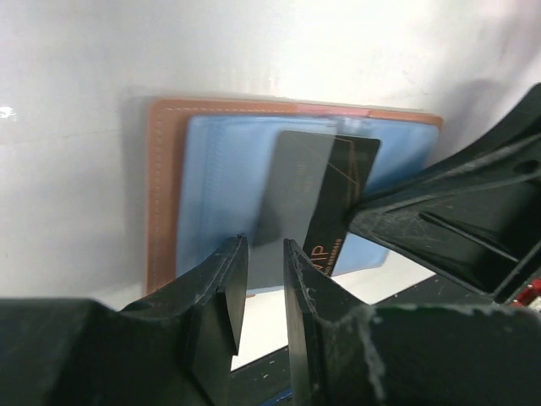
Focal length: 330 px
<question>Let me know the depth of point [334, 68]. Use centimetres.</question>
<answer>13.9 cm.</answer>
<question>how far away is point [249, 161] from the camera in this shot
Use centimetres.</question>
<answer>13.1 cm.</answer>
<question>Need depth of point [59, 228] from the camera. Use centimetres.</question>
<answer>11.9 cm.</answer>
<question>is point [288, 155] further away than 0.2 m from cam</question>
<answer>No.</answer>
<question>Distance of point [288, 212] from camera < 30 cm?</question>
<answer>Yes.</answer>
